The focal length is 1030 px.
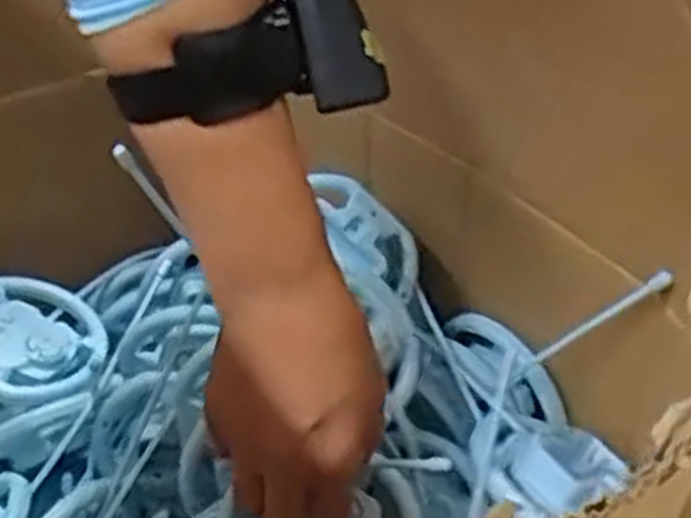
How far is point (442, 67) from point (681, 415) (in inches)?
12.98

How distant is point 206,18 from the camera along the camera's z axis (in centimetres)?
40.5

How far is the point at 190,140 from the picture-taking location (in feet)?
1.354

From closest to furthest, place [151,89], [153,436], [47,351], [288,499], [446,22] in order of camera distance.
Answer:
[151,89] → [288,499] → [446,22] → [153,436] → [47,351]

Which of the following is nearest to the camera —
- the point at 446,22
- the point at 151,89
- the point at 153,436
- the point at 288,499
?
the point at 151,89

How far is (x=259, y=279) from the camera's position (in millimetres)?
435

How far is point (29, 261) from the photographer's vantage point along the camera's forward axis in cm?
71.8

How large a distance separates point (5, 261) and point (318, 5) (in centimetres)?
37.3

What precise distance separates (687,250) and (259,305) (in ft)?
0.607

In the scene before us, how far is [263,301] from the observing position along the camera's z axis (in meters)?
0.437

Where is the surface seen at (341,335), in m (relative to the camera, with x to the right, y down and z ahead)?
(-0.002, 0.033, 0.444)

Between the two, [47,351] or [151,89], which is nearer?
[151,89]

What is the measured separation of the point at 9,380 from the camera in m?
0.613

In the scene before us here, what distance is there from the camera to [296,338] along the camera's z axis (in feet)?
1.439

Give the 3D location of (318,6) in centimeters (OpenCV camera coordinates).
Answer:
(-1.1, -10.4, 42.0)

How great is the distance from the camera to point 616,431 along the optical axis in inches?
21.52

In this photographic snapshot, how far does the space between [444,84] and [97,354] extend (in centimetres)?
28.2

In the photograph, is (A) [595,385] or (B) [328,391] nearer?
(B) [328,391]

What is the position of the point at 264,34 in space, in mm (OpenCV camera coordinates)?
(-33, -92, 420)

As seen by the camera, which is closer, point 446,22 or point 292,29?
point 292,29

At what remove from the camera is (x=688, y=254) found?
44.0cm

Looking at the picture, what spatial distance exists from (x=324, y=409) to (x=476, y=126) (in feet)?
0.595

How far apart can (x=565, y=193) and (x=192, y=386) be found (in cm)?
22.5
